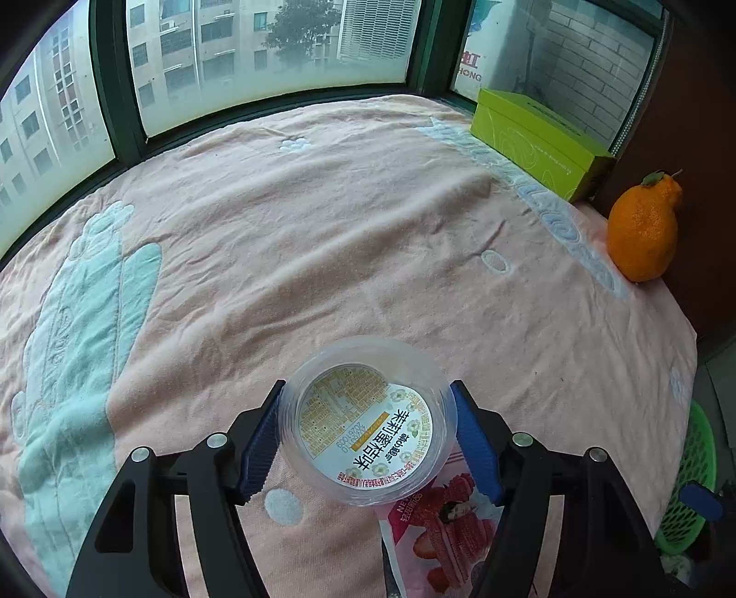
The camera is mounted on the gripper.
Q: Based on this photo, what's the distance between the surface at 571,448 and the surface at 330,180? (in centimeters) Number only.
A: 30.6
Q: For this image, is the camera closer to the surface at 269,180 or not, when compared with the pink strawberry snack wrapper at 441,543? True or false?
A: false
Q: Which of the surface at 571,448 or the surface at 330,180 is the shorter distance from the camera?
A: surface at 571,448
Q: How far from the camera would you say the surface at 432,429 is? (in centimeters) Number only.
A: 10.4
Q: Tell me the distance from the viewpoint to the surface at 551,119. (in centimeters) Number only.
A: 27.7
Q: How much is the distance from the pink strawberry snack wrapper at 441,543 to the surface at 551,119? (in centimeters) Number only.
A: 49.6
